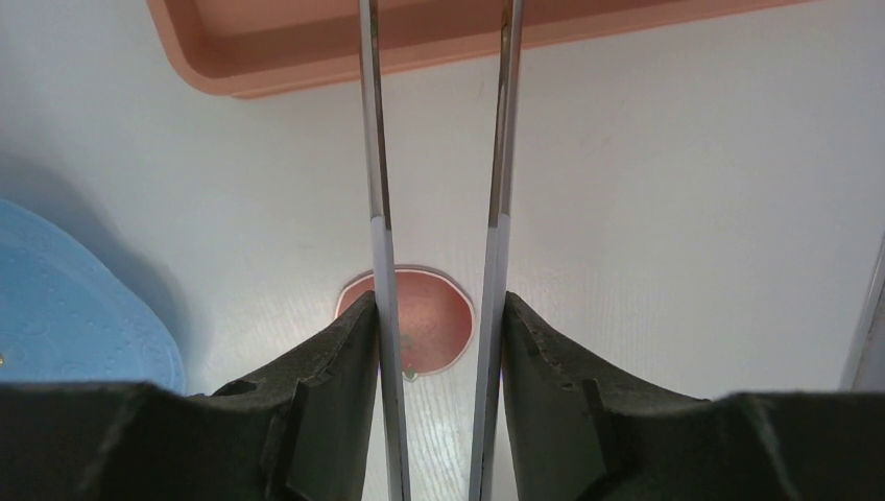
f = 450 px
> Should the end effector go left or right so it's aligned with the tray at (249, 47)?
left
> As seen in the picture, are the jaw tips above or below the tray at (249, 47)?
below
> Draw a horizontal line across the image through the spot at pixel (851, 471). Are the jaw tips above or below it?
above
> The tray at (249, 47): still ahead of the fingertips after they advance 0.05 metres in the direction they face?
yes
